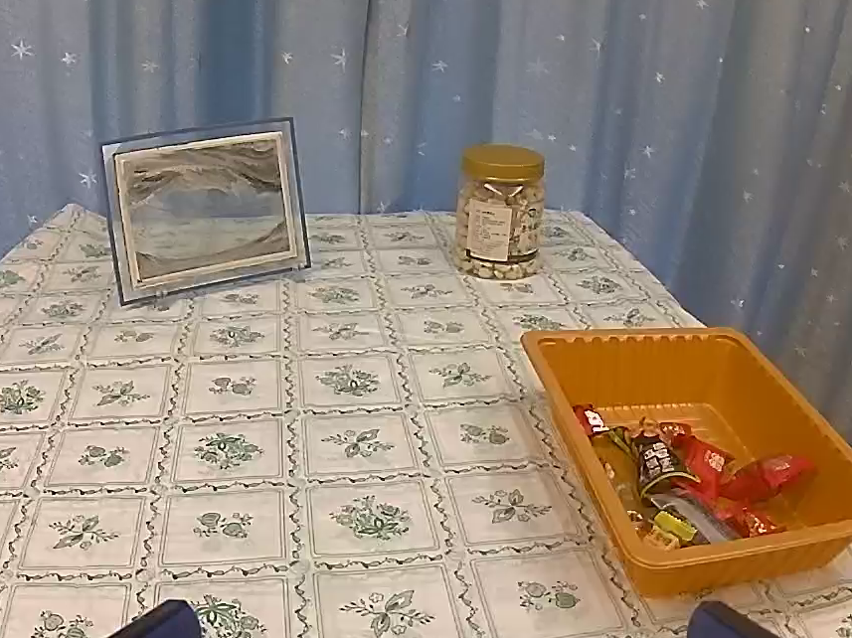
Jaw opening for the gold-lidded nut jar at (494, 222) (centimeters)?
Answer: Roughly 9.9 centimeters.
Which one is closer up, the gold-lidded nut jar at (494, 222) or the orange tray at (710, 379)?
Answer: The orange tray.
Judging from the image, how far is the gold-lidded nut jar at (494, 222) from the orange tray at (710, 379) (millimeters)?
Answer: Roughly 311 millimeters.
